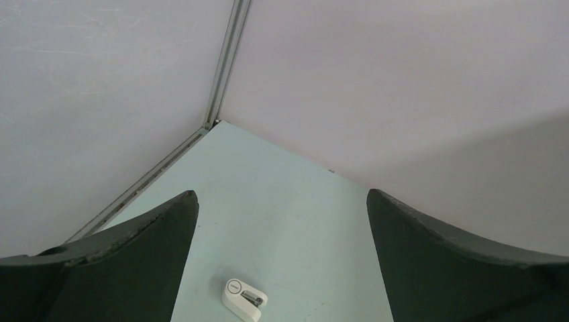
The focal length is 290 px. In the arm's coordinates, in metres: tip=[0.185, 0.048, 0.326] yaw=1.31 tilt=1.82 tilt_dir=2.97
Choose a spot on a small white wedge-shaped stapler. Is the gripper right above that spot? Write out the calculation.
Small white wedge-shaped stapler: at (245, 299)
Spot straight below the gripper: below the image
Error right in the image ≈ 0.051 m
Error up in the image ≈ 0.108 m
Image right, in the arm's axes = (cos(yaw), sin(yaw)) = (cos(1.31), sin(1.31)) = (0.258, 0.966)
Image up, in the arm's axes = (-sin(yaw), cos(yaw)) = (-0.966, 0.258)
Move = error right · image right + error up · image up = 0.051 · (0.258, 0.966) + 0.108 · (-0.966, 0.258) = (-0.091, 0.077) m
New position = tip + move = (0.185, 0.048) + (-0.091, 0.077) = (0.094, 0.125) m
Length of the move = √((-0.091)² + 0.077²) = 0.119 m
Lined up (within 0.02 m)? 0.119 ≥ 0.02, so no
